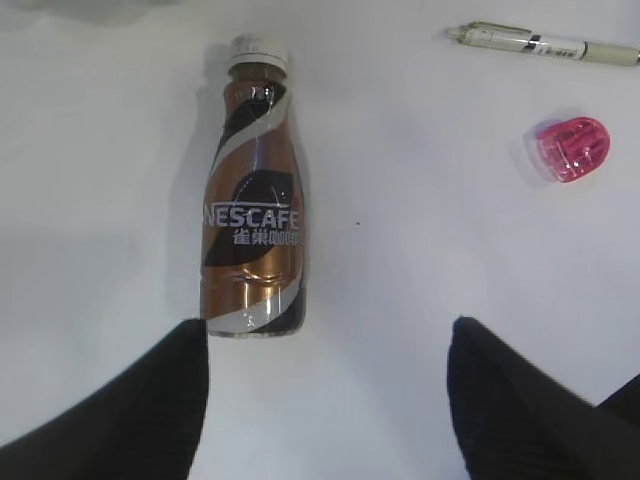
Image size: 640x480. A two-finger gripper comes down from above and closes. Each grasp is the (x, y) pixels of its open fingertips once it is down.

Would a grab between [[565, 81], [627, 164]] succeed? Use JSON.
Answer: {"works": false, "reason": "slips"}

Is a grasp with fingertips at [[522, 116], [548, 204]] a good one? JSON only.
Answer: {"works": false, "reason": "slips"}

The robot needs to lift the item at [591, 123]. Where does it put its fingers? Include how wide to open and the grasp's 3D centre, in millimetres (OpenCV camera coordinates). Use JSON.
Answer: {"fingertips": [[558, 106], [581, 195]], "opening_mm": 61, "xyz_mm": [167, -48, 332]}

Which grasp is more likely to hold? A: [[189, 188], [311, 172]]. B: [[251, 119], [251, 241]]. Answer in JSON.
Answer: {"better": "A", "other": "too_narrow"}

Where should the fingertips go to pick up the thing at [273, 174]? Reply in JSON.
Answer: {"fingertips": [[187, 182], [319, 184]]}

